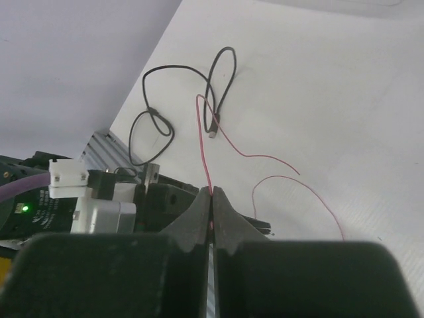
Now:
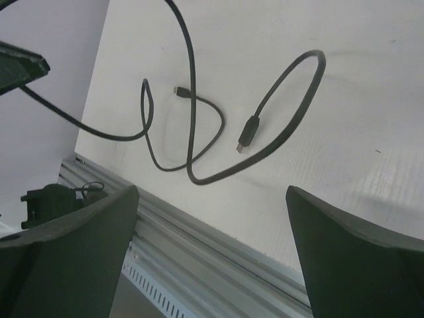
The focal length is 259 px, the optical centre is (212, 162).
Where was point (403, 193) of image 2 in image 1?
hidden
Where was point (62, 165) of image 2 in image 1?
[93, 136]
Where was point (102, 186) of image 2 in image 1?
[134, 174]
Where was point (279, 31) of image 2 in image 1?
[331, 112]
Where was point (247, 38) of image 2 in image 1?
[303, 105]
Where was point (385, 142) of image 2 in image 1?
[385, 233]
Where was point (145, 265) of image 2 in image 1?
hidden
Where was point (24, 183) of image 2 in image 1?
[57, 145]
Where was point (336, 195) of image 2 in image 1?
hidden
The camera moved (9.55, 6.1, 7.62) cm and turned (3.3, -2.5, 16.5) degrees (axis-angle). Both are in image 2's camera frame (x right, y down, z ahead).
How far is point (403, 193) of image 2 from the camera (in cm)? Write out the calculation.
In image 1: hidden, so can't triangulate
Estimated depth ≈ 23.5 cm
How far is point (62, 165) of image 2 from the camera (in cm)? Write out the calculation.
In image 1: (93, 136)
Lens distortion: small
Without the rotation = (93, 136) rotated by (-3.3, 2.5, -16.5) degrees = (106, 184)
Shift in x = 106 - 62 = 44 px
Pixels from centre = 106 - 212 = -106 px
Depth = (focal length × move right - pixels from centre × move ahead) / shift = (259 × 9.55 - (-106) × 7.62) / 44 = (2473.45 - (-807.72)) / 44 = 3281.17 / 44 = 74.6 cm
